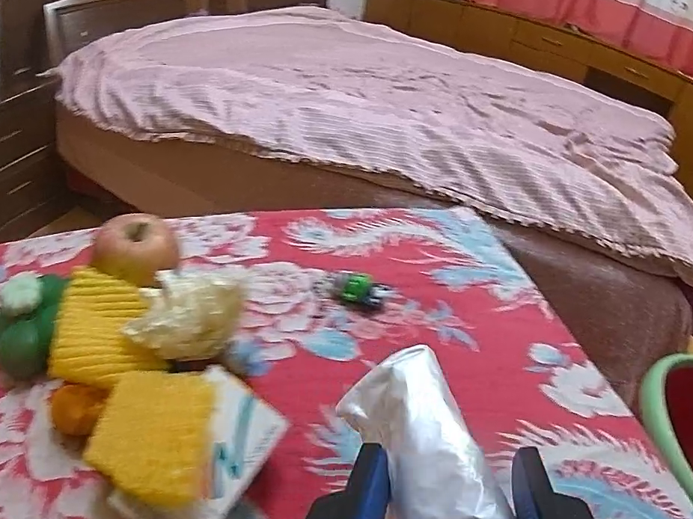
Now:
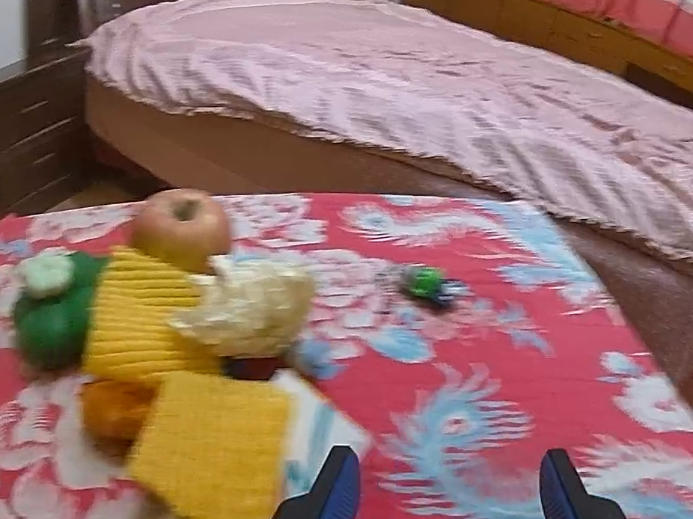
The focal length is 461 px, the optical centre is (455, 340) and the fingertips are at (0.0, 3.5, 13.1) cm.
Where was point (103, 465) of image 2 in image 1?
[68, 459]
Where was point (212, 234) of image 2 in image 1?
[162, 253]
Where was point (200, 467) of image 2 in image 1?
[140, 448]
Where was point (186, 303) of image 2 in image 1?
[136, 313]
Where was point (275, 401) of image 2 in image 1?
[202, 389]
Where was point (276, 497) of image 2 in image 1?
[203, 471]
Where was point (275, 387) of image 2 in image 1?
[204, 378]
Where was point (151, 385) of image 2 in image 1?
[106, 385]
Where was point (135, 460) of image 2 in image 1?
[90, 447]
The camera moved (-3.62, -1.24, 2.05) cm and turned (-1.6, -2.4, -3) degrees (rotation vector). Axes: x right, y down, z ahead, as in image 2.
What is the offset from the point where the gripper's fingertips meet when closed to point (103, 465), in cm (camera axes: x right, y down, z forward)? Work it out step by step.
Same point in image 1: (68, 459)
Lens distortion: large, but it mostly cancels out here
With the camera's turn undone = (68, 459) rotated by (1.6, 2.4, 3) degrees = (97, 423)
Shift in y = 423 - 465 = -42 px
Pixels from centre = 423 - 340 = 83 px
Depth = (focal length · move down - pixels from centre · move ahead) / shift = (461 · (-1.24) - 83 · 2.05) / (-42) = (-571.64 - 170.15) / (-42) = -741.79 / (-42) = 17.7 cm
Right of the camera ≈ -17.9 cm
Down from the camera ≈ 6.4 cm
Offset = (right, down, depth) - fingertips = (-17.9, 6.4, 17.7) - (0.0, 3.5, 13.1) = (-17.9, 2.9, 4.6) cm
Between the fingers? no
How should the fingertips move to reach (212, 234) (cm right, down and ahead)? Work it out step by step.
Same point in image 1: (162, 253)
Lens distortion: too large to triangulate
Estimated depth ≈ 24.1 cm
Right of the camera ≈ -14.4 cm
Down from the camera ≈ -6.3 cm
Offset = (right, down, depth) - fingertips = (-14.4, -6.3, 24.1) - (0.0, 3.5, 13.1) = (-14.4, -9.8, 11.0) cm
Between the fingers? no
